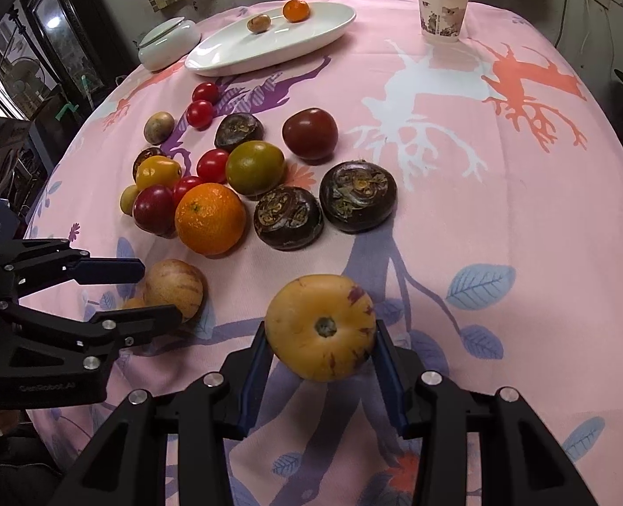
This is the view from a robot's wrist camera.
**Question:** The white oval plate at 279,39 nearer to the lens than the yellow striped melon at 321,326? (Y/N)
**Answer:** N

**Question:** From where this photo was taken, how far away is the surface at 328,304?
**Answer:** It's about 100 mm away.

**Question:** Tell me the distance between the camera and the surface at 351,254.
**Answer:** I'd say 158 mm.

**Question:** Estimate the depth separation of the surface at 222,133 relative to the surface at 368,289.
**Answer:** The surface at 222,133 is 57 mm farther back.

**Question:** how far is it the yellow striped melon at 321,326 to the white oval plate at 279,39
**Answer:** I'd say 408 mm.

